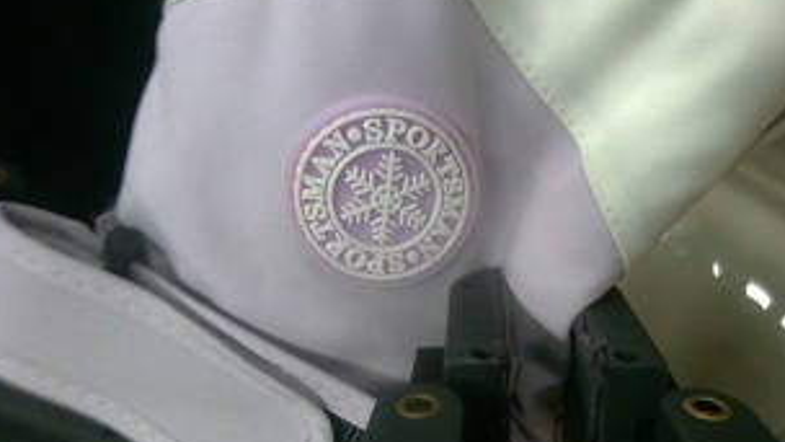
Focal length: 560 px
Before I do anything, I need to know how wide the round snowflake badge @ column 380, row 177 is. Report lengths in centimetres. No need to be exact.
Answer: 3 centimetres
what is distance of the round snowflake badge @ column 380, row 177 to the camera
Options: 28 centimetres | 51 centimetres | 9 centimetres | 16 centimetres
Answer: 9 centimetres
